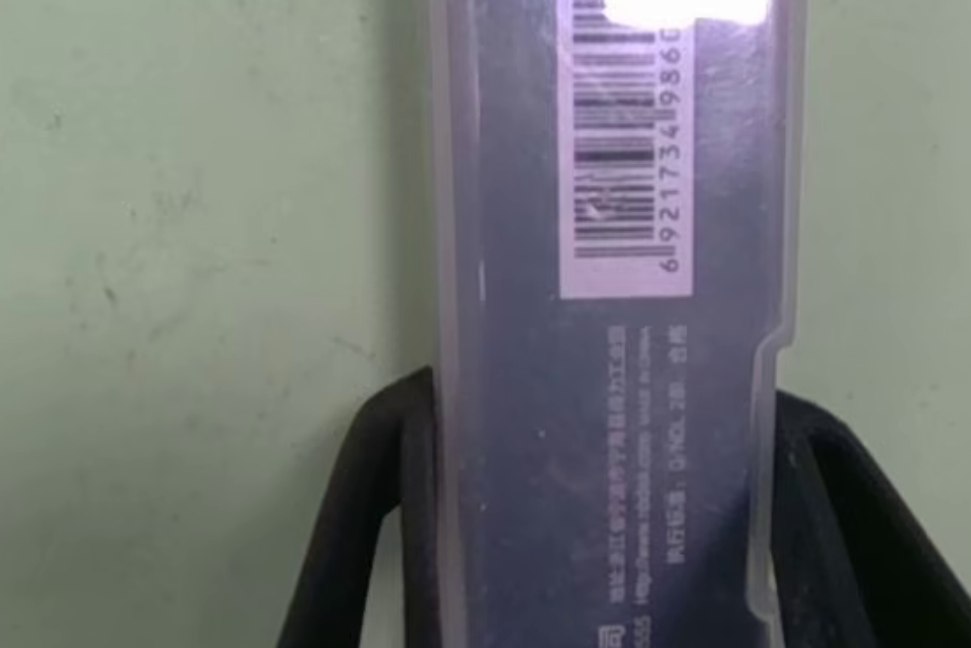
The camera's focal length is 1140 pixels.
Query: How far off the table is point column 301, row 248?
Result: 0.0 inches
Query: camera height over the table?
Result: 5.0 inches
